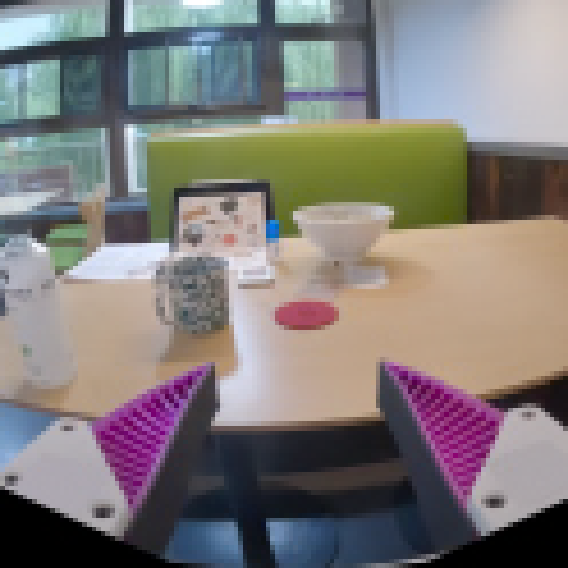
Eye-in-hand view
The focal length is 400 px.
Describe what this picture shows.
A gripper with purple ridged fingers faces a wooden table holding a bottle, a mug, a red disc, a bowl and a laptop, with a green bench and windows behind.
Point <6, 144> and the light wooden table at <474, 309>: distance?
Approximately 376.7cm.
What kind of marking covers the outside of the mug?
A dark and light mottled pattern
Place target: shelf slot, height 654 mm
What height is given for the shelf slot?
654 mm
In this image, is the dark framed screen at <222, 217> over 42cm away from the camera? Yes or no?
Yes.
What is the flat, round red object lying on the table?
It looks like a red coaster.
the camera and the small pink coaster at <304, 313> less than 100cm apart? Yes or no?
Yes.
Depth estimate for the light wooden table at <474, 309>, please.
Approximately 54.1cm.
